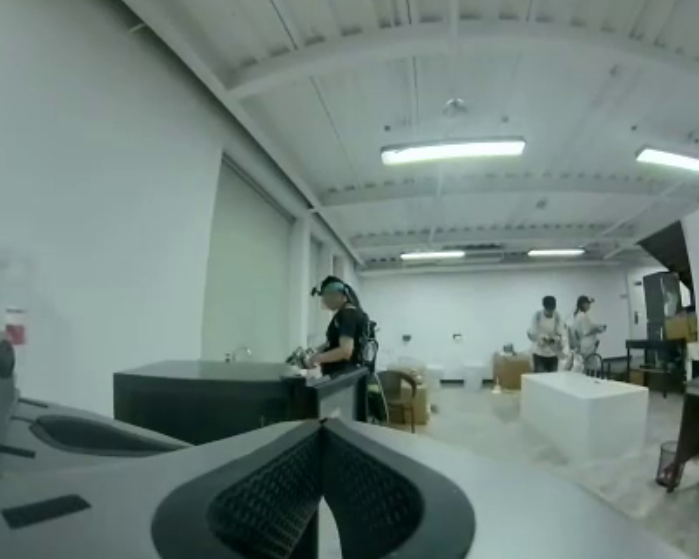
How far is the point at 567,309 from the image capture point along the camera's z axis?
4.466m

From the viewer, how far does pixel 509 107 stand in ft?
5.613

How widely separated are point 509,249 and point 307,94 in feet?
14.701

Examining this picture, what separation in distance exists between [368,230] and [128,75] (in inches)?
149.90

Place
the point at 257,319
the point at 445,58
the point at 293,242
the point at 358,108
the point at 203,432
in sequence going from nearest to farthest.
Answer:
the point at 203,432 < the point at 445,58 < the point at 358,108 < the point at 257,319 < the point at 293,242

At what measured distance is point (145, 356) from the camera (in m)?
1.045

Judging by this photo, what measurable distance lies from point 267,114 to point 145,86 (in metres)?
1.022

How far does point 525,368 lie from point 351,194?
4389 mm

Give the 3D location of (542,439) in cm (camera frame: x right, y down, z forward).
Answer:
(197.9, 158.7, 211.0)

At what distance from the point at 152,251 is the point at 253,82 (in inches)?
46.03

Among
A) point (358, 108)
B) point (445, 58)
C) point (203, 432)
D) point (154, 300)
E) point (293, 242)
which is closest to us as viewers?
point (203, 432)

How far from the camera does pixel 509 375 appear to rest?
4406mm

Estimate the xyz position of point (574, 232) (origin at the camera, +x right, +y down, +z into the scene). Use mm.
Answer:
(3822, -817, 3778)

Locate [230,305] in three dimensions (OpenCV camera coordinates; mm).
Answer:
(-926, 203, 1944)

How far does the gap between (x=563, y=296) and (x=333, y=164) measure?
5.050m

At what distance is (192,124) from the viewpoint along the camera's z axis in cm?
135.9

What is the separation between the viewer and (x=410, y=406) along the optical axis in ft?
8.753

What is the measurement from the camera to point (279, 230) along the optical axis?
2.831m

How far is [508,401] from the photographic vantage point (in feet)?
11.979

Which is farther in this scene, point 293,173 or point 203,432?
point 293,173

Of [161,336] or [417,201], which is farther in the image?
[417,201]

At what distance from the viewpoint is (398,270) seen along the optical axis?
5088 millimetres

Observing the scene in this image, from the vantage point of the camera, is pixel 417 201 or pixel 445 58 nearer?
pixel 445 58
